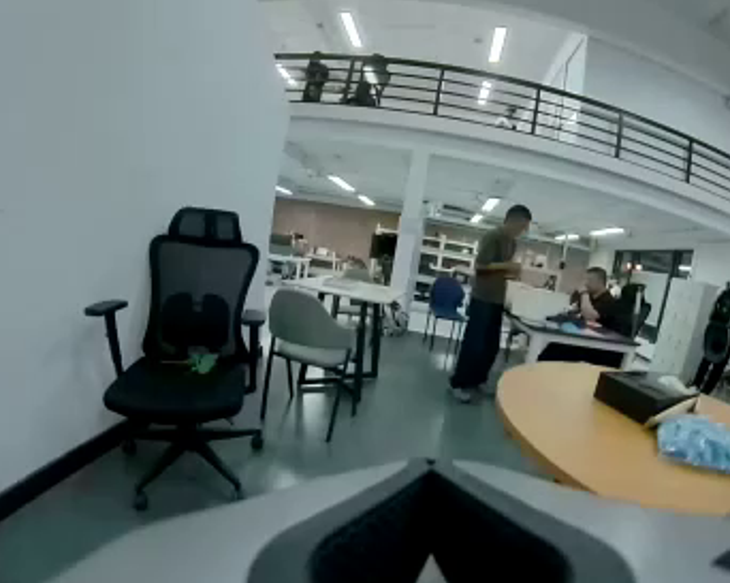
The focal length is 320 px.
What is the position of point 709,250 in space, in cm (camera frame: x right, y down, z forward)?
(483.0, -66.3, 297.1)

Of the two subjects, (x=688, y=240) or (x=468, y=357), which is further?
(x=688, y=240)

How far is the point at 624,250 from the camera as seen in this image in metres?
4.114

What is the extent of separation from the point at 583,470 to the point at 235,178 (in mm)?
2147

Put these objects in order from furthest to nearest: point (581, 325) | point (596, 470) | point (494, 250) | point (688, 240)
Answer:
point (688, 240) > point (494, 250) > point (581, 325) > point (596, 470)

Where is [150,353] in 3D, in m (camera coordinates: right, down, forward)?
(-0.964, 0.262, 1.352)

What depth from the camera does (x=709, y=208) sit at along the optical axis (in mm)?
2551

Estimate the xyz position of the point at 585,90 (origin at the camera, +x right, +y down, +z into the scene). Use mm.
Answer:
(2539, -2516, 2962)

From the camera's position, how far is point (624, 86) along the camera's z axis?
2.763m

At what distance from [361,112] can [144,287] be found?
3179mm

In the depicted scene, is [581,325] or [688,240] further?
[688,240]

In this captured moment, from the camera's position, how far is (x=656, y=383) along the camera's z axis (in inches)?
26.21

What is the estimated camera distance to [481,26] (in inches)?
136.15

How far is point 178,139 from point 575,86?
14.158 feet

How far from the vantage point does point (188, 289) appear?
1.441 meters

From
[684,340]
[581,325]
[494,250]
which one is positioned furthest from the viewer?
[684,340]

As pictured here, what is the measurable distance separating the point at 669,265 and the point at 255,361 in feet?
17.806

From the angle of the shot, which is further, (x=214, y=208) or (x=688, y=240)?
(x=688, y=240)

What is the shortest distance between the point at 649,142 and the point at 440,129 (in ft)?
8.498

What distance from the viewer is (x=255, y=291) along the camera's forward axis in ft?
7.743

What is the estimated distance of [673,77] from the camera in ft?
8.053

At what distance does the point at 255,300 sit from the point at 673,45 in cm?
511.1

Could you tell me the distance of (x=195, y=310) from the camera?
1441 millimetres
